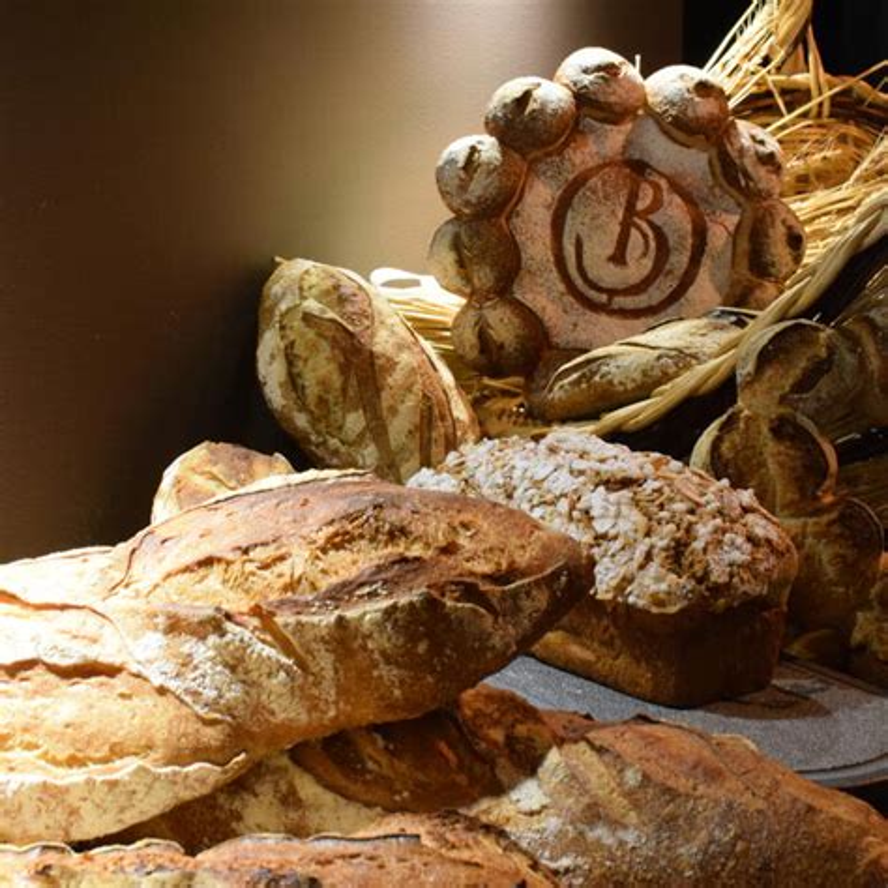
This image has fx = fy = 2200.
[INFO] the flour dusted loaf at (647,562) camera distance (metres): 1.4
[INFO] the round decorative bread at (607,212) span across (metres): 0.3
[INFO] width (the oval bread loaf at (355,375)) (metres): 0.1
